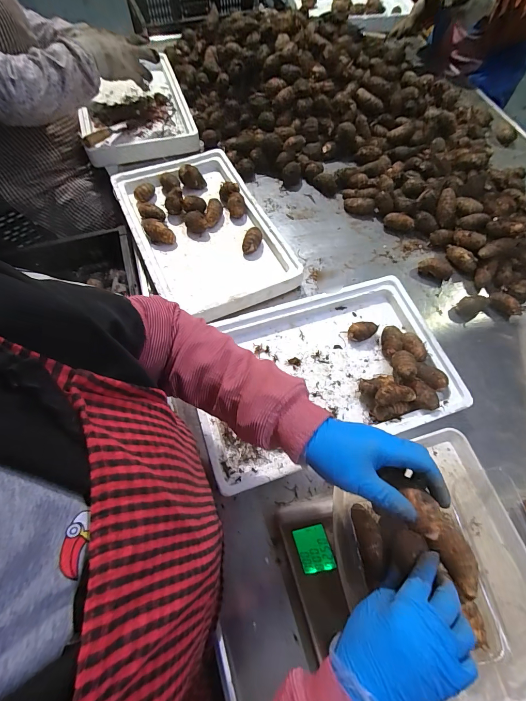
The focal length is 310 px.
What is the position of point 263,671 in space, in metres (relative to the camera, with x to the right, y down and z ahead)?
(0.000, 0.440, 0.431)

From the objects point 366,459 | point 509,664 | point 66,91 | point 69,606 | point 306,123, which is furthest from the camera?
point 306,123

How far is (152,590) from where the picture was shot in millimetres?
201

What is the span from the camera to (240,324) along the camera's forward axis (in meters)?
0.612

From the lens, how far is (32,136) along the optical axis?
78.1 cm

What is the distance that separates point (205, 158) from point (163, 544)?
0.899 m

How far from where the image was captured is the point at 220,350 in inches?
13.82

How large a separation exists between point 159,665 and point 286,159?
0.982 meters

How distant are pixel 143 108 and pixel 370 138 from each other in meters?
0.699

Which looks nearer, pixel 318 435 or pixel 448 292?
pixel 318 435

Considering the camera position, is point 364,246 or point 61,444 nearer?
point 61,444

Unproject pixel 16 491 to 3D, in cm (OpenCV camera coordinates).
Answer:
(-12.6, 7.2, 16.0)

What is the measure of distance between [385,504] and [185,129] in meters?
1.064

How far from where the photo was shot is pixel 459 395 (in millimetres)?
564

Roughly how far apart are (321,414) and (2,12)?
3.437ft

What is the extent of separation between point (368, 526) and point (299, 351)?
0.329 m

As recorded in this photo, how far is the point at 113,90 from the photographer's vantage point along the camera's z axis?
1004 millimetres

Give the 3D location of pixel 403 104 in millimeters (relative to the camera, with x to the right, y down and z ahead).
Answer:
(396, -695, 886)

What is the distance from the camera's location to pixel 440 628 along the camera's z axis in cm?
26.5

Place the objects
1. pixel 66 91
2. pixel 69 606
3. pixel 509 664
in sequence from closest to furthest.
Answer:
pixel 69 606 < pixel 509 664 < pixel 66 91

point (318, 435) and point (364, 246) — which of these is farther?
point (364, 246)

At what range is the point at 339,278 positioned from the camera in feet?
2.364

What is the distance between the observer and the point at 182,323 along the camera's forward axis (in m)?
0.368
